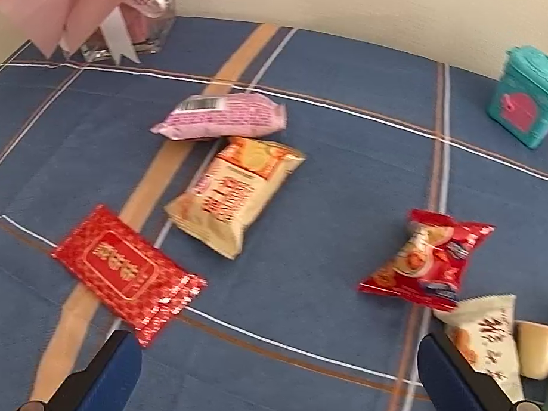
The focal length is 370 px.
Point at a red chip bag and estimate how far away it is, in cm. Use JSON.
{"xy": [428, 259], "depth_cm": 20.9}
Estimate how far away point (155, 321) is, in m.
0.23
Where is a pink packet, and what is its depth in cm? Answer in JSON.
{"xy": [219, 116], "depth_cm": 27.2}
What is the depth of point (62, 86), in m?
0.37
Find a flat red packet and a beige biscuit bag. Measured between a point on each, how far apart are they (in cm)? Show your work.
Flat red packet: pixel (127, 271), depth ≈ 23.9 cm
Beige biscuit bag: pixel (235, 195), depth ≈ 24.3 cm
Difference across the image ≈ 9.2 cm
Depth difference = 24.3 - 23.9 = 0.4 cm
Total distance = sqrt(difference across the image^2 + depth difference^2) = sqrt(9.2^2 + 0.4^2) = 9.2 cm
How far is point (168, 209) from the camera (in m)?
0.26
